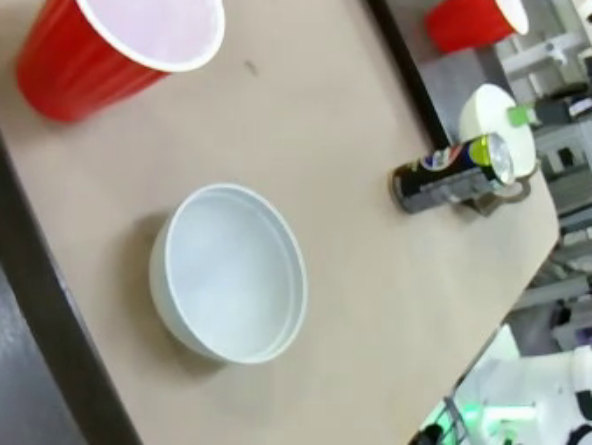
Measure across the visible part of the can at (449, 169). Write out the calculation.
Actual span ≈ 5.3 cm
Opposite edges: (442, 149), (460, 202)
Span in pixels = √((460 - 442)² + (202 - 149)²) = 56 px
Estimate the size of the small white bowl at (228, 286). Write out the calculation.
Actual span ≈ 11.7 cm
Opposite edges: (229, 184), (229, 361)
Span in pixels = 361 - 184 = 177 px
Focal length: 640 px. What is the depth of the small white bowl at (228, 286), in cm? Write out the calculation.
Distance = focal length × actual span / span in pixels = 640 × 11.7 / 177 = 42.3 cm
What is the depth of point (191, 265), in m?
0.420
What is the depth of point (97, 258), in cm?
38.7
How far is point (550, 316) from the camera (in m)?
2.394
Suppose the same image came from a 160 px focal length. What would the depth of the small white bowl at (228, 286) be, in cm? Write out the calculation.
Distance = focal length × actual span / span in pixels = 160 × 11.7 / 177 = 10.6 cm
